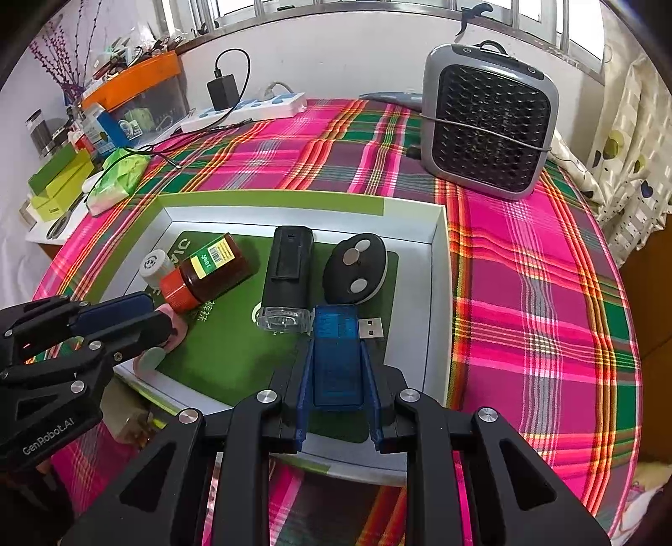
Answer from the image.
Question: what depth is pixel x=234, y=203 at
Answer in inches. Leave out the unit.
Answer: 7.1

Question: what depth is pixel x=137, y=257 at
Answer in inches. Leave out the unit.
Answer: 7.1

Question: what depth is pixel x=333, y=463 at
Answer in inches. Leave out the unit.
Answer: 4.0

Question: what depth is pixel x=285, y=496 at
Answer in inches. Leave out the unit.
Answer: 3.7

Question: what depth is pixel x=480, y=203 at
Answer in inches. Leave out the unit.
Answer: 7.6

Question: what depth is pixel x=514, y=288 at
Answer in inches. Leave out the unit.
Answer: 5.7

